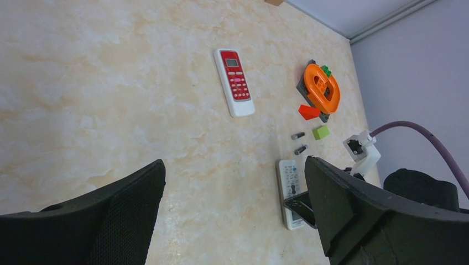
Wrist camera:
(1) Which way, and how far, should the hand shift sideways to be centered on the red-faced remote at pixel x=234, y=81?
Solution: Left: 0.7 cm.
(2) With 10 cm more along my pointing direction, would I still be short of the red-faced remote at pixel x=234, y=81?
(A) No
(B) Yes
Solution: B
